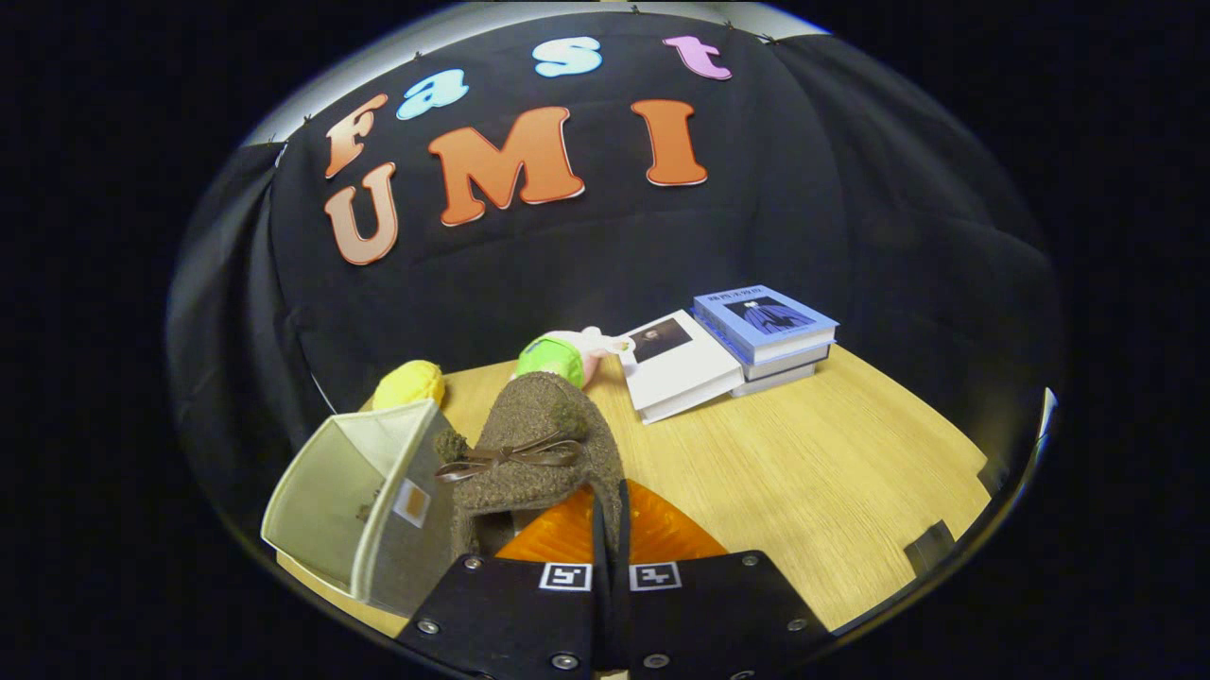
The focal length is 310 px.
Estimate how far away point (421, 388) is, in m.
0.49
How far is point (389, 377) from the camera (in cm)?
48.6
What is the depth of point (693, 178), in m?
0.63
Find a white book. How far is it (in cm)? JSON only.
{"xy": [678, 365], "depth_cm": 46.4}
